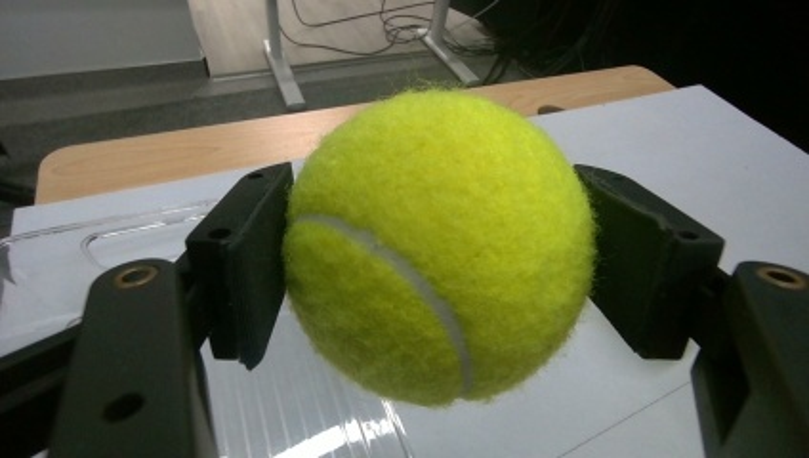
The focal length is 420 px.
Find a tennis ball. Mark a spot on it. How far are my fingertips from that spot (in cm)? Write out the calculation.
Where the fingertips would meet: at (422, 211), depth ≈ 10.8 cm
Tennis ball: at (439, 245), depth ≈ 7.4 cm
Ahead = object depth − fingertip depth = 7.4 − 10.8 = -3.4 cm
Right of the fingertips ≈ 0.2 cm
Down from the fingertips ≈ 0.8 cm
Straight-line distance = √(ahead² + right² + down²) = √((-3.4)² + 0.2² + 0.8²) = 3.5 cm
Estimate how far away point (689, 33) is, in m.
1.254
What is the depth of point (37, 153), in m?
1.259
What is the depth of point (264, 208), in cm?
8.8
